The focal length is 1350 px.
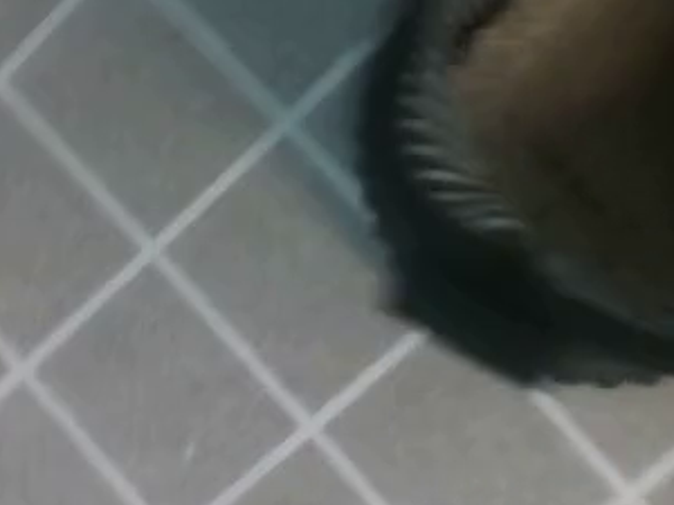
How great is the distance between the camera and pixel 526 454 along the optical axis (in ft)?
0.86

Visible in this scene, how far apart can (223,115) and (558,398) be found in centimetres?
8.6

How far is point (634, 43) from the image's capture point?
0.802ft

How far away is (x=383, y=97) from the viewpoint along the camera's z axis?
0.26 metres

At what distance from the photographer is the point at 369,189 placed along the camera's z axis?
0.27 meters

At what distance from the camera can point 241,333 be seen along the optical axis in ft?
0.89

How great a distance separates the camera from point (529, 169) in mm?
248

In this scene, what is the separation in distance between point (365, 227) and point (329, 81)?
3.0 centimetres

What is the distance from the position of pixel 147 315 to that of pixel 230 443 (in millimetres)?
31

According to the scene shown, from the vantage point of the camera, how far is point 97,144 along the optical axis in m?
0.27

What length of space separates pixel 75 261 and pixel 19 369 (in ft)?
0.09

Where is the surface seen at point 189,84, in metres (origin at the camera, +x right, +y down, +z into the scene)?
(-0.030, -0.034, 0.270)

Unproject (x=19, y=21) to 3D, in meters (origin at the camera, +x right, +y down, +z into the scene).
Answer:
(-0.065, -0.048, 0.276)

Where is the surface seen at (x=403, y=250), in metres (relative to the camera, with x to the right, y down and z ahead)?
(0.013, 0.000, 0.261)

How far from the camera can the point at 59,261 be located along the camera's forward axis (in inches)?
10.93

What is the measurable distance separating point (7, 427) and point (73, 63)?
0.08 meters

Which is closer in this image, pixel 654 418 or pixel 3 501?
pixel 654 418

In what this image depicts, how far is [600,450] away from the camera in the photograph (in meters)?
0.26
